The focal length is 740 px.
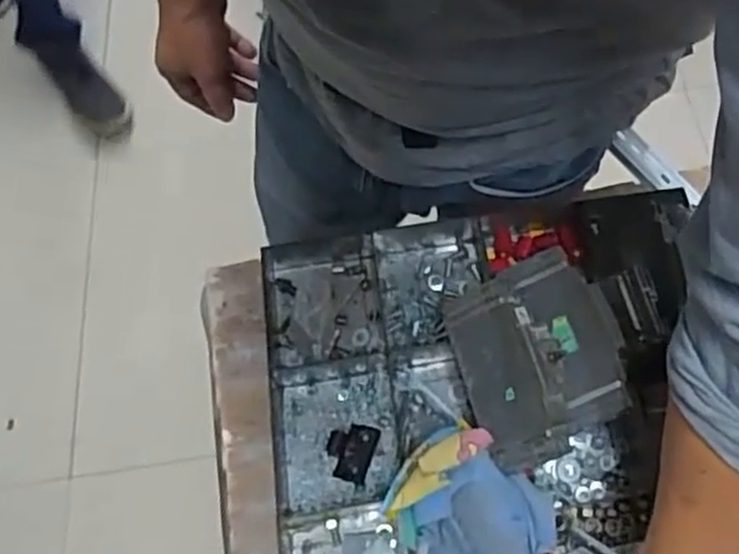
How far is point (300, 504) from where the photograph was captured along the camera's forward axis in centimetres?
58.0

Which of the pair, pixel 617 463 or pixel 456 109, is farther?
pixel 617 463

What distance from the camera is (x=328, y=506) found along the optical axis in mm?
579

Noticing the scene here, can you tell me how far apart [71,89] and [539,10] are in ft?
4.258

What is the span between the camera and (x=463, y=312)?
1.758 ft

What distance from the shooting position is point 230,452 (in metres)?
0.603

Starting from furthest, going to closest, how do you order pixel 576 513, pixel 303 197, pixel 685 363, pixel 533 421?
pixel 303 197, pixel 576 513, pixel 533 421, pixel 685 363

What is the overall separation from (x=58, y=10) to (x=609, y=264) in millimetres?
1255

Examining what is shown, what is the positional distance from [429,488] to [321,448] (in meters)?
0.119

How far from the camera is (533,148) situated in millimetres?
509

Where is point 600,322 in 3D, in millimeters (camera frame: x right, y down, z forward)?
(166, 33, 519)

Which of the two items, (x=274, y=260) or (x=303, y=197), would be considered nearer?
(x=274, y=260)

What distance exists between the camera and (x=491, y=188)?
1.854 ft

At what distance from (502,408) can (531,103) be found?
0.210 meters

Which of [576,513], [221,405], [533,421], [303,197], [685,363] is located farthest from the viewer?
[303,197]

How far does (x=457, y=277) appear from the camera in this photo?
0.637 meters

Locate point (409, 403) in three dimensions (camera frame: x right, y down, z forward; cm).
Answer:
(3.4, 9.8, 59.4)

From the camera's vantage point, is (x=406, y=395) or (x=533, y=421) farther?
(x=406, y=395)

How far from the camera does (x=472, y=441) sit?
1.673ft

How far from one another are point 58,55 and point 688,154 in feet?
3.997

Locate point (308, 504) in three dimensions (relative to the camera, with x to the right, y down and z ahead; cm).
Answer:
(-4.1, 16.7, 58.0)

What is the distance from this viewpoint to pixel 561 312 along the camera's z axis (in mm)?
529

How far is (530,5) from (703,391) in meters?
0.200
